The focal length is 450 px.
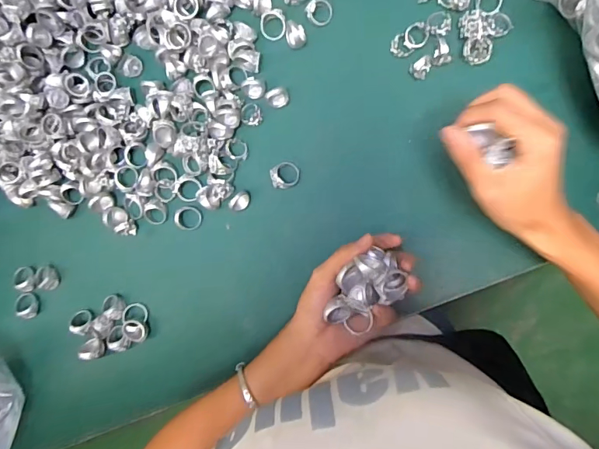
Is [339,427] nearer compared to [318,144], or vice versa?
[339,427]

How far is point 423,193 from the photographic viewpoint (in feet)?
1.452

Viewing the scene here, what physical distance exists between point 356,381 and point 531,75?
328 millimetres

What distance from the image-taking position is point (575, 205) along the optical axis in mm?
422

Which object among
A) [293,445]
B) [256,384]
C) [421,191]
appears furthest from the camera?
[421,191]

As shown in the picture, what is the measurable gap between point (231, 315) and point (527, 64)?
14.99 inches

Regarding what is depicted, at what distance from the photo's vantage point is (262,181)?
465mm

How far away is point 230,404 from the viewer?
39.0cm

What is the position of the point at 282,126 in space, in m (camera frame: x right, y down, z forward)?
(-0.018, -0.102, 0.464)

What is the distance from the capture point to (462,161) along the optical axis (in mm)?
321

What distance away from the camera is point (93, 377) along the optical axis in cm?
54.9

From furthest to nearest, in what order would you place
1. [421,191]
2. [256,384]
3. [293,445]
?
[421,191] > [256,384] > [293,445]

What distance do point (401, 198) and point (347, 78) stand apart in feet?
0.441

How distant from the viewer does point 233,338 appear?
46.7cm

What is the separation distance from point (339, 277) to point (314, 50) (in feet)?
0.800

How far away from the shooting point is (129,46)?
1.603ft

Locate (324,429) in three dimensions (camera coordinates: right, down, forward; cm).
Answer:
(1.5, 12.6, 27.4)

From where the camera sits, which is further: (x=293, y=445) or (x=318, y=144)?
(x=318, y=144)

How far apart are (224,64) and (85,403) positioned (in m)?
0.440

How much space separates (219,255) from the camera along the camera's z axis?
471 millimetres

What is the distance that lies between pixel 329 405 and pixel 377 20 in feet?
1.194

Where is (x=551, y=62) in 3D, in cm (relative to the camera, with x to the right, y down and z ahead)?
(23.4, -15.1, 42.4)

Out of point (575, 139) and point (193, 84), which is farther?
point (193, 84)
